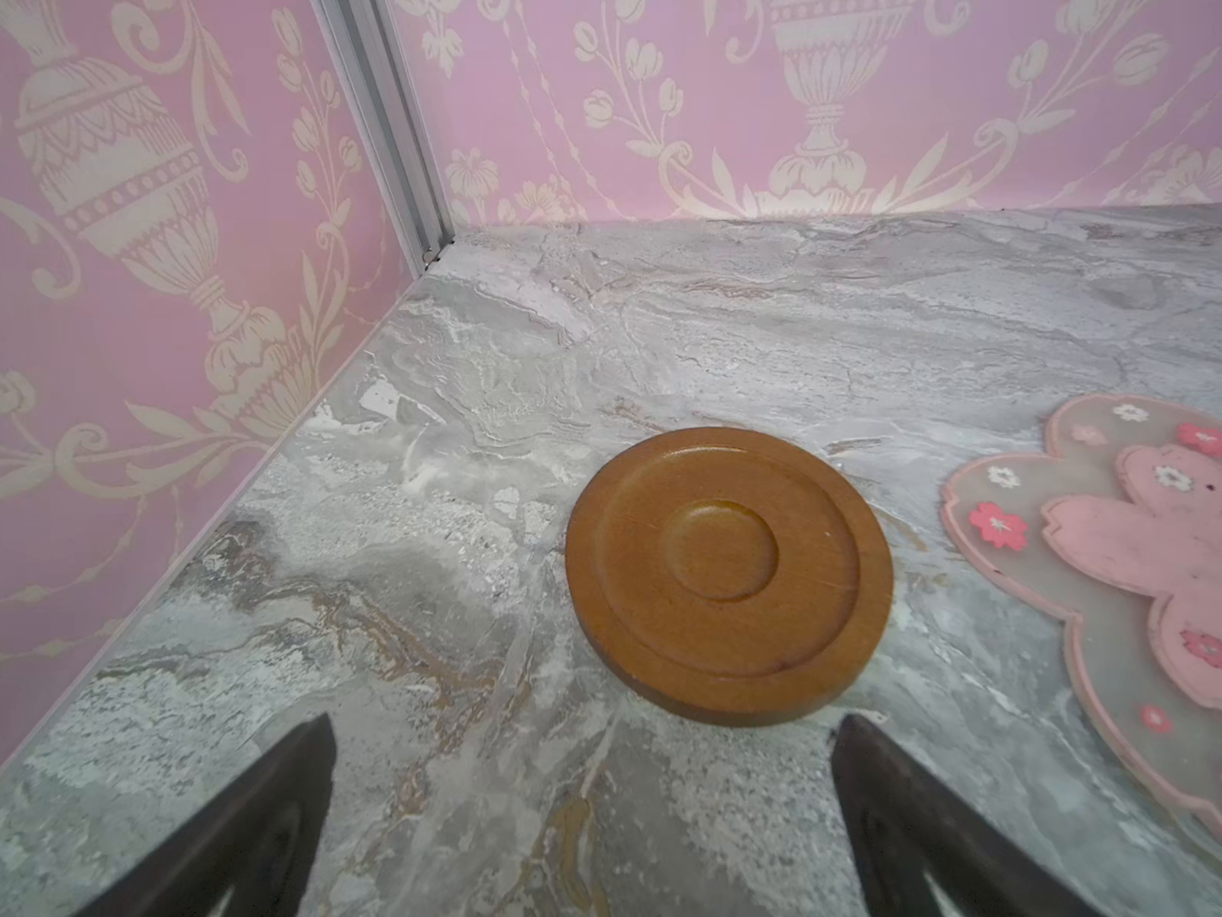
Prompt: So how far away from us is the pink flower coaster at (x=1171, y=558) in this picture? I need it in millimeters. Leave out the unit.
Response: 166

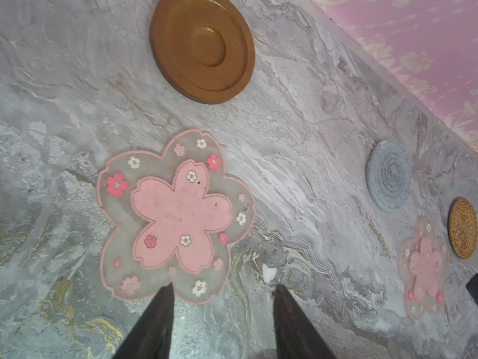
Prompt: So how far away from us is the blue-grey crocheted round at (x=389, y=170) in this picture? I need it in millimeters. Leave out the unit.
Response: 359

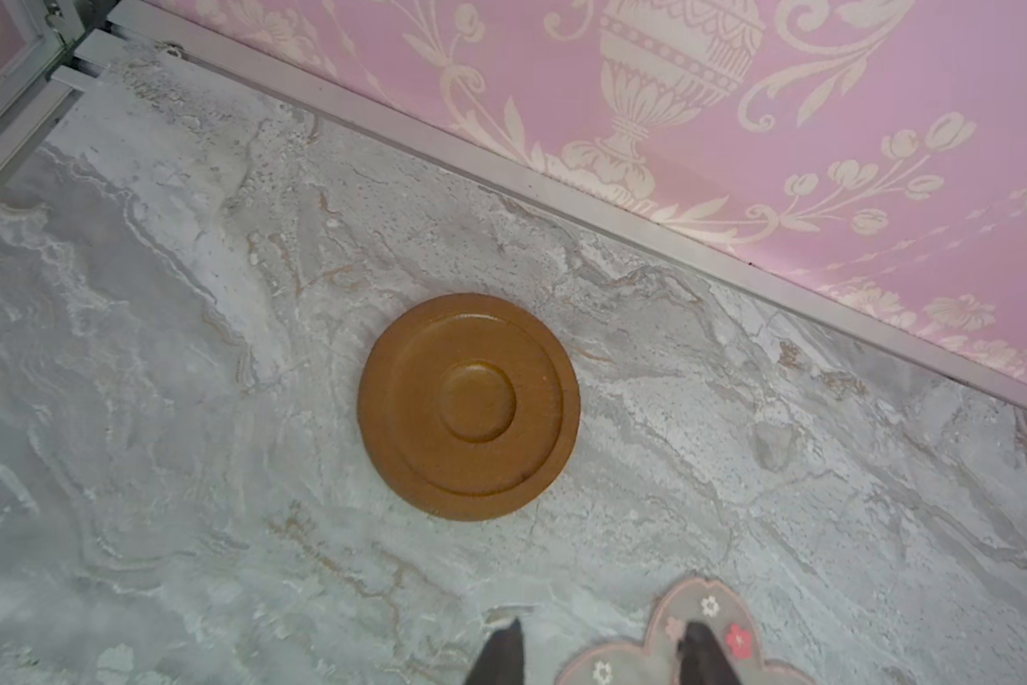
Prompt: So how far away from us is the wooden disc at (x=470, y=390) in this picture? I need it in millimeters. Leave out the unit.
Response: 308

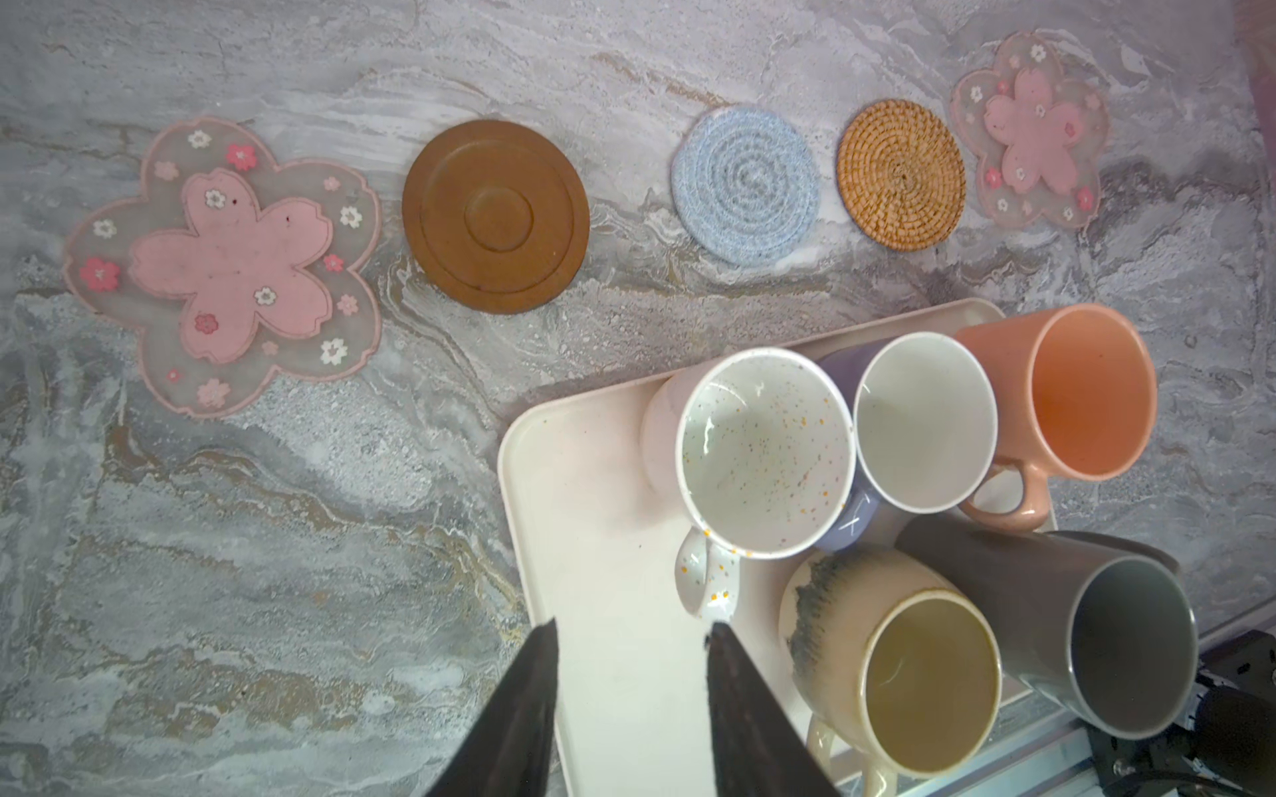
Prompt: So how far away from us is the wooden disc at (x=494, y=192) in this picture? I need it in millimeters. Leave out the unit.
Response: 273

